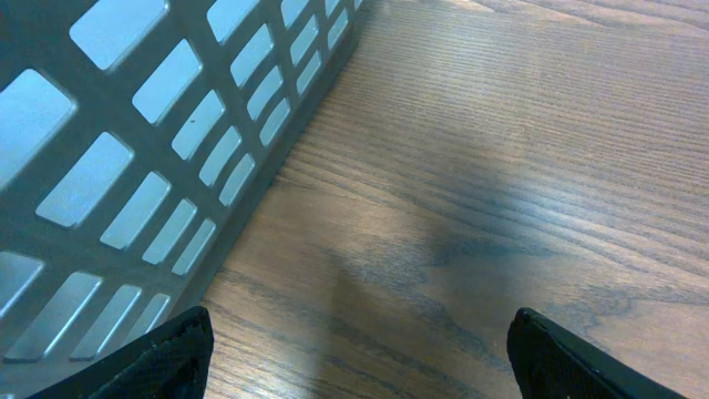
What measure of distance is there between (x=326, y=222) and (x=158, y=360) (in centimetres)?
13.7

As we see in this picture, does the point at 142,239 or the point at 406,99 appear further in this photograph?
the point at 406,99

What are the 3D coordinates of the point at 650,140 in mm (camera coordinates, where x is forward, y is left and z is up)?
(212, -175, 36)

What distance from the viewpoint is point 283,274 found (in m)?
0.197

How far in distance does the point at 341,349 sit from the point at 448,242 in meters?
0.079

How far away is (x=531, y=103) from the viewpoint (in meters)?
0.230

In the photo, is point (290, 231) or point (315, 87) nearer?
point (290, 231)

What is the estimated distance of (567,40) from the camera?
0.249m

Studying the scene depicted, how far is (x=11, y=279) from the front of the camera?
0.201 meters

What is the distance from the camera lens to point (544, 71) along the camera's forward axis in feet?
0.787

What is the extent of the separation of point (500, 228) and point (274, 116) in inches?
5.63

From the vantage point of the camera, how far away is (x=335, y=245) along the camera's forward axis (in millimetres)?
201

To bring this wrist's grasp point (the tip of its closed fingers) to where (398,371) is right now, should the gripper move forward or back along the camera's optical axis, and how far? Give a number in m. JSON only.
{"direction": "forward", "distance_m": 0.077}

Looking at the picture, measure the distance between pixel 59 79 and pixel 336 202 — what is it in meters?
0.143

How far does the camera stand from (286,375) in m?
0.176

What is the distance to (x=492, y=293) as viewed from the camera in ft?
0.602

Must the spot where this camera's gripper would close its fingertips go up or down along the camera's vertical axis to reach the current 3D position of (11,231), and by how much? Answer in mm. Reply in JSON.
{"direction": "up", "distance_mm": 26}

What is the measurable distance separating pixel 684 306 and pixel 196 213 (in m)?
0.236

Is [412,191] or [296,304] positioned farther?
[412,191]

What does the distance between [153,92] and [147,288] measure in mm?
167

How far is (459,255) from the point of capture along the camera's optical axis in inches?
7.60

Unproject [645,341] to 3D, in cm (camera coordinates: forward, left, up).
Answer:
(16.8, -13.6, -6.7)

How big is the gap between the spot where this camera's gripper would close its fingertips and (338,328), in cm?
9.3

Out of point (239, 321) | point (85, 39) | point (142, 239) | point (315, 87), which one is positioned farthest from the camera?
point (85, 39)

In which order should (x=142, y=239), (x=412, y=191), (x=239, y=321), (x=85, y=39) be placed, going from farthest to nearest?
(x=85, y=39)
(x=412, y=191)
(x=239, y=321)
(x=142, y=239)

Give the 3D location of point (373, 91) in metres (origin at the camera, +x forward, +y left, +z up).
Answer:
(0.245, -0.012, 0.074)

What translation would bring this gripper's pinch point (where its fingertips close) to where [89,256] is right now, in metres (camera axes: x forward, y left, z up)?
(0.018, 0.084, 0.016)
